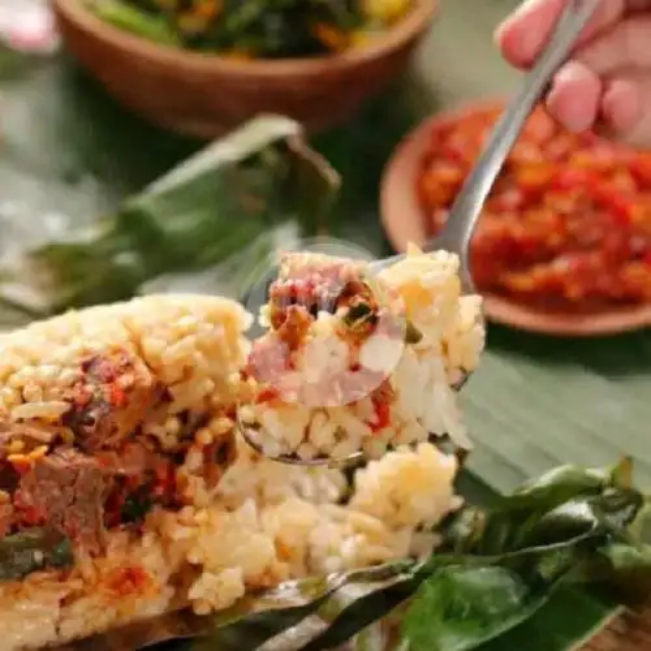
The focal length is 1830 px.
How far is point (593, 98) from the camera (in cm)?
55.3
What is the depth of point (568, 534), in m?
0.50
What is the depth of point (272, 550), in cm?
46.9
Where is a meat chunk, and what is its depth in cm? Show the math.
Pixel: (111, 400)
Endpoints: (80, 444), (138, 358)
Apparent size = √((138 − 80)² + (444 − 358)²) = 104 px
Physical size ≈ 2.5 cm
Depth = focal length × physical size ÷ apparent size = 1830 × 2.5 ÷ 104 = 44.0 cm
